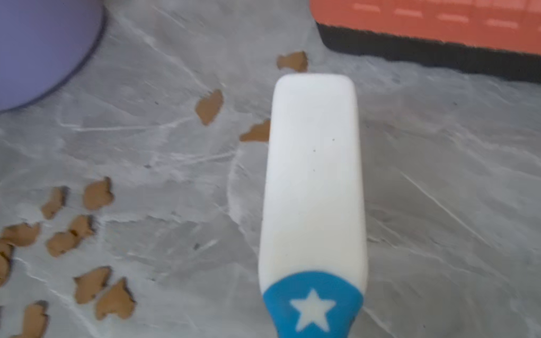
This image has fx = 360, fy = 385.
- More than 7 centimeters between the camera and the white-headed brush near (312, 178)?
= Yes.
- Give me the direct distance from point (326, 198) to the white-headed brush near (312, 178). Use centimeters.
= 0.9
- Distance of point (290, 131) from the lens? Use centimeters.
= 13.4
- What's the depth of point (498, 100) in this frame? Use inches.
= 8.6
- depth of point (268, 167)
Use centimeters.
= 12.9
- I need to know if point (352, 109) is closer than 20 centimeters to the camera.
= Yes.
